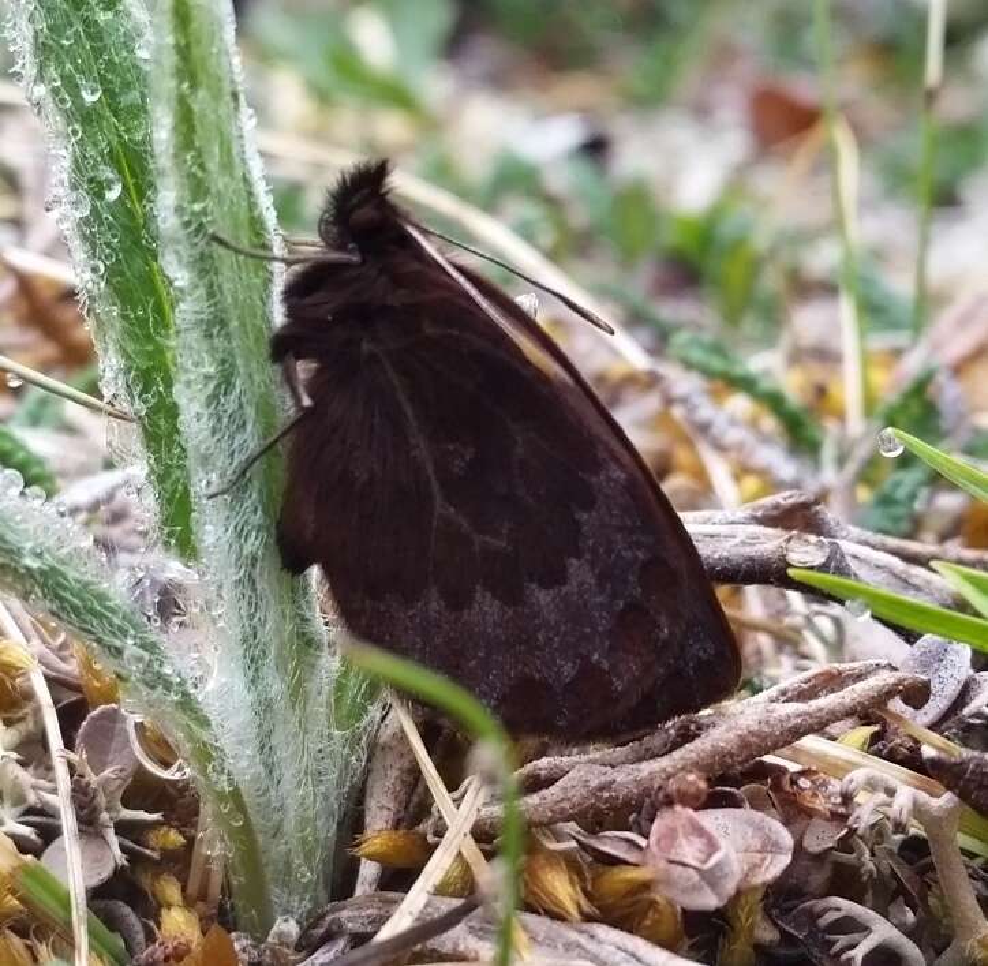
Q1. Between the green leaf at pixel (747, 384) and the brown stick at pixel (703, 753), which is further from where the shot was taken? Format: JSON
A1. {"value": "green leaf"}

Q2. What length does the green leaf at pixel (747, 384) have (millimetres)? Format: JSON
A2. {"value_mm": 13}

